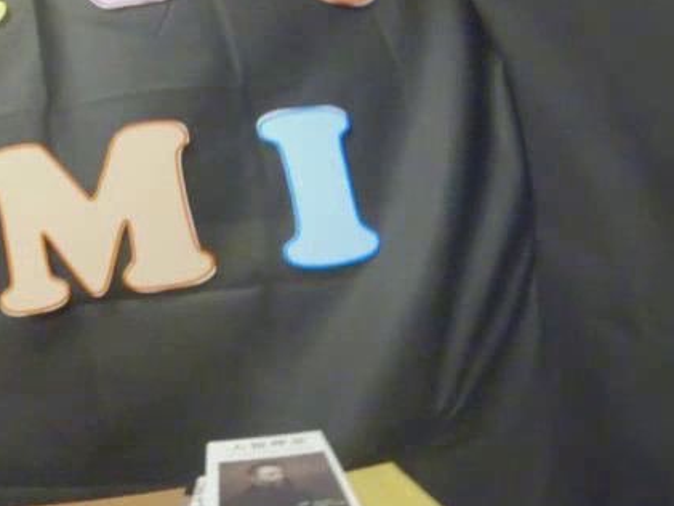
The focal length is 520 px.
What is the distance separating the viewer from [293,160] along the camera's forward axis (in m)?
0.904

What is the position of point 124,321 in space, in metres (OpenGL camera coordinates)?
(-0.352, -0.128, -0.813)

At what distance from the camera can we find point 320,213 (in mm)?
911

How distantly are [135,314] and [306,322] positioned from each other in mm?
293

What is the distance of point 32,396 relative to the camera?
30.01 inches

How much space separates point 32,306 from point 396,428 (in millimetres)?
694

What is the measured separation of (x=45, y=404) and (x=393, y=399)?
62.3cm

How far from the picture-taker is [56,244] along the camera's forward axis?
785 millimetres

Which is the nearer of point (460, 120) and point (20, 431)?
point (20, 431)

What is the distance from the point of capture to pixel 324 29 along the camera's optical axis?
3.073 feet

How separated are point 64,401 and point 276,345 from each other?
0.389 metres

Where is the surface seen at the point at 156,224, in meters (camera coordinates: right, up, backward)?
(-0.294, 0.056, -0.834)

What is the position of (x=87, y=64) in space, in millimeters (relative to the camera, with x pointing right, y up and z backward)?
(-395, 405, -817)

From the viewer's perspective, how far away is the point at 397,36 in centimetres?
97.2

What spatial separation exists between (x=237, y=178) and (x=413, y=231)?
31.9 cm

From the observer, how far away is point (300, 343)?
35.20 inches

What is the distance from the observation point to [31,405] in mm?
760

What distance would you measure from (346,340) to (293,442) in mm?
247

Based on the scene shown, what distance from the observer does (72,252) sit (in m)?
0.793
